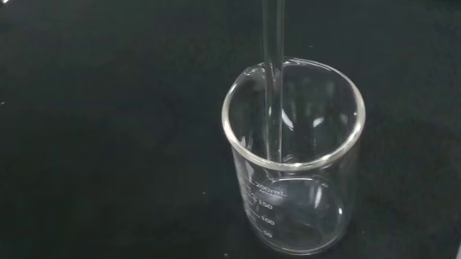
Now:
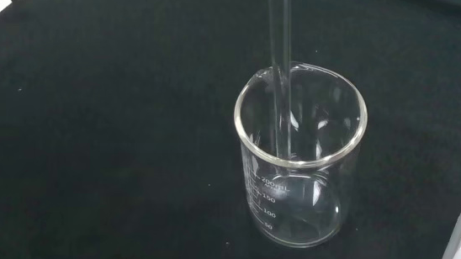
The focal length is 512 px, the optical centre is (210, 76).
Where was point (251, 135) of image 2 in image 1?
[242, 138]
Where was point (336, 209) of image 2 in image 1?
[340, 212]
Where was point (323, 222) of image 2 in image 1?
[326, 226]
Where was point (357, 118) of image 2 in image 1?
[355, 114]
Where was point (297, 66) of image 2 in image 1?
[287, 62]
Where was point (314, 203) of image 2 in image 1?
[316, 206]
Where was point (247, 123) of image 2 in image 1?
[237, 125]
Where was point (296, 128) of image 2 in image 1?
[291, 127]
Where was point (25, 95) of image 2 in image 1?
[8, 109]
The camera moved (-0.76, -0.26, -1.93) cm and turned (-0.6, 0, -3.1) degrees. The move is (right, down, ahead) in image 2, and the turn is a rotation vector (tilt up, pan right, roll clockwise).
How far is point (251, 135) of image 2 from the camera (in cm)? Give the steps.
Match in image 1: (242, 138)
Lens distortion: small
With the camera's turn undone = (242, 138) rotated by (0.6, 0, 3.1) degrees = (239, 134)
Shift in x = 239 - 251 = -12 px
Pixels from centre = 239 - 210 = 29 px
Depth = (focal length * move right - pixels from centre * move ahead) / shift = (512 * (-0.76) - 29 * (-1.93)) / (-12) = (-389.12 - (-55.97)) / (-12) = -333.15 / (-12) = 27.8 cm
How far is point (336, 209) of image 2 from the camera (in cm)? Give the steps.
Match in image 1: (340, 212)
Lens distortion: small
With the camera's turn undone = (340, 212) rotated by (0.6, 0, 3.1) degrees = (332, 213)
Shift in x = 332 - 336 = -4 px, too small to triangulate
Estimated depth: about 29.6 cm
